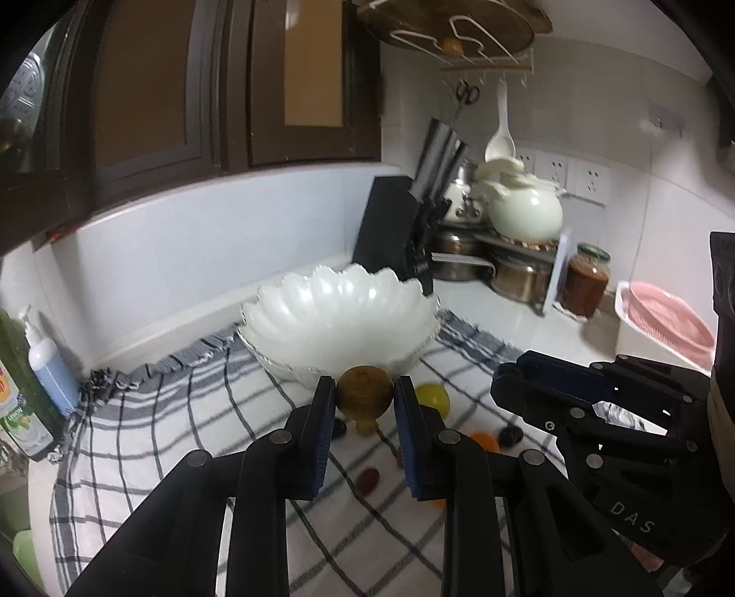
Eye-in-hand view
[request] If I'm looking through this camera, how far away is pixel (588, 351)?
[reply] Roughly 38.6 cm.
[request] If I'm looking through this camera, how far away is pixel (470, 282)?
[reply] Roughly 62.3 cm.
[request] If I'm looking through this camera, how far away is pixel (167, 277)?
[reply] Roughly 36.6 cm.
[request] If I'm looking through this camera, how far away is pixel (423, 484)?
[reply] Roughly 6.5 cm.
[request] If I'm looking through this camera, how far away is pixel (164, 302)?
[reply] Roughly 37.5 cm.
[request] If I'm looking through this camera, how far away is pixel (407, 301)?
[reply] Roughly 45.4 cm.
